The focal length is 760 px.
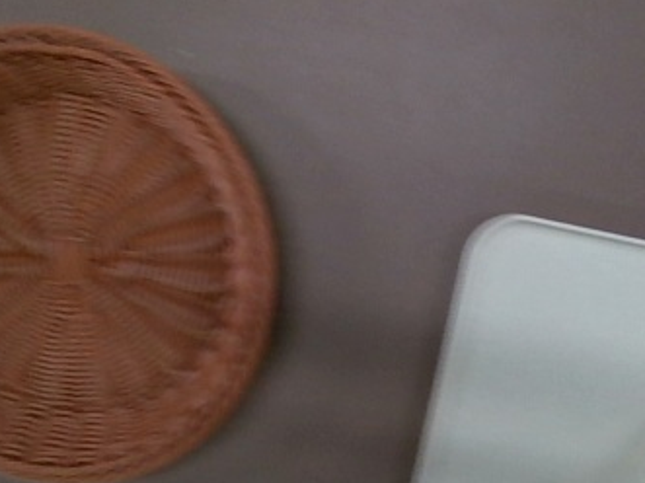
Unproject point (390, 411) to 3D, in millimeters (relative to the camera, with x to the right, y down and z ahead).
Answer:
(48, 119, 519)

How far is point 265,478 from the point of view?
1.757 feet

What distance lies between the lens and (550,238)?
49.3cm

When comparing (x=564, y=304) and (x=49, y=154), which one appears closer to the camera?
(x=564, y=304)

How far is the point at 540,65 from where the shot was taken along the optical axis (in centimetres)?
48.8

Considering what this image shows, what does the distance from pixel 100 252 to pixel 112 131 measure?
0.267 feet

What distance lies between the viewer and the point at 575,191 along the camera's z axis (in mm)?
490

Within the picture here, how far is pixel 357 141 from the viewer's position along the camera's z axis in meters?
0.508

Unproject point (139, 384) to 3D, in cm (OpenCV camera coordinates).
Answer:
(-12.8, 10.1, 53.1)

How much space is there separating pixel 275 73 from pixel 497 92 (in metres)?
0.146

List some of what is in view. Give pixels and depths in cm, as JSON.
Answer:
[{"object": "tray", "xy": [581, 398], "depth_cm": 49.9}]

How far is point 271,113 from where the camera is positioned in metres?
0.514

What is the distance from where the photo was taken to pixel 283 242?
519mm

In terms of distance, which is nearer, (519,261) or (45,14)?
(519,261)

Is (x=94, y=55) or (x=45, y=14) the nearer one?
(x=94, y=55)

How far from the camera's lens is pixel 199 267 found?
51.4cm

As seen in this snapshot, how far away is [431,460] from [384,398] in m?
0.055

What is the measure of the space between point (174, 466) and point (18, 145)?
0.248 metres
